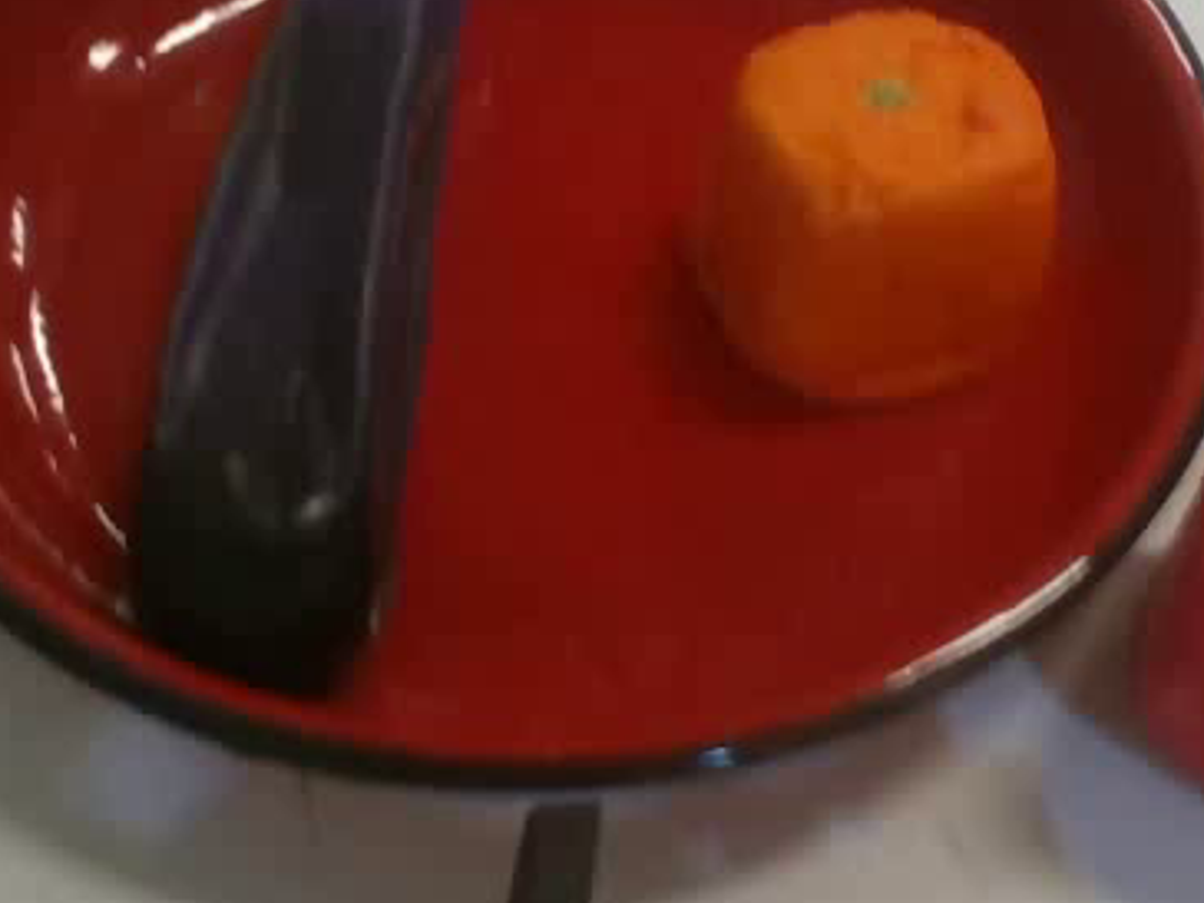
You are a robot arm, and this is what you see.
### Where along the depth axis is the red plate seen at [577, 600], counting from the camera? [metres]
Roughly 0.340m.

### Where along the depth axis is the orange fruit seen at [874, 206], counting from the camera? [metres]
Roughly 0.333m.

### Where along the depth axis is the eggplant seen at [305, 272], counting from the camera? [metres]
Roughly 0.331m.

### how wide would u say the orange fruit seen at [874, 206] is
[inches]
Roughly 2.5in.

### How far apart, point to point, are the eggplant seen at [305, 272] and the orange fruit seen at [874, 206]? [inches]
Roughly 3.7in.

